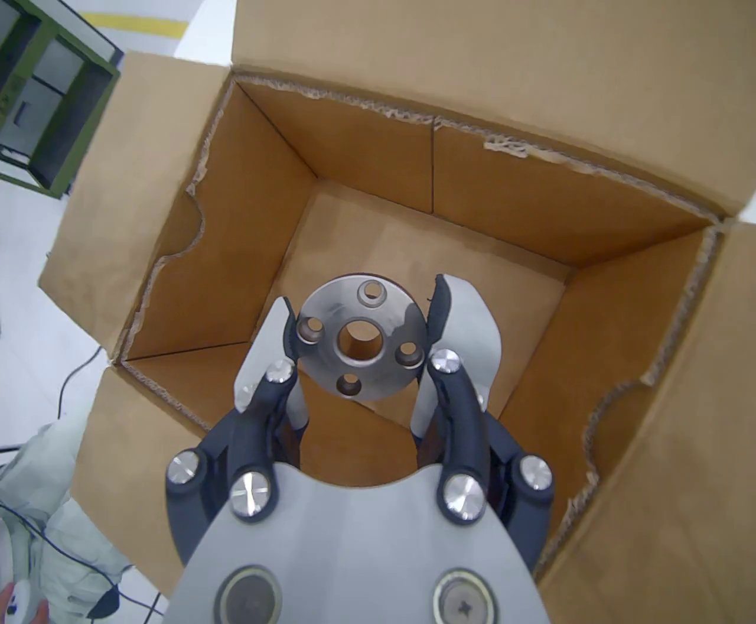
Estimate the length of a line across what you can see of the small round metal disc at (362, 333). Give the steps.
Physical span: about 5.4 cm
Edges: (362, 274), (362, 400)
Apparent span = 400 - 274 = 126 px
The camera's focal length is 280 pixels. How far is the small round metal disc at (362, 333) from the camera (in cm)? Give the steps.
Depth = focal length * physical span / apparent span = 280 * 5.4 / 126 = 12.0 cm
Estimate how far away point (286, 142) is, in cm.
26.4
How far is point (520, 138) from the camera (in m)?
0.135
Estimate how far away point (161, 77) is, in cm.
20.4
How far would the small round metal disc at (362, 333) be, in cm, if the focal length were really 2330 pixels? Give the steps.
Depth = focal length * physical span / apparent span = 2330 * 5.4 / 126 = 99.9 cm
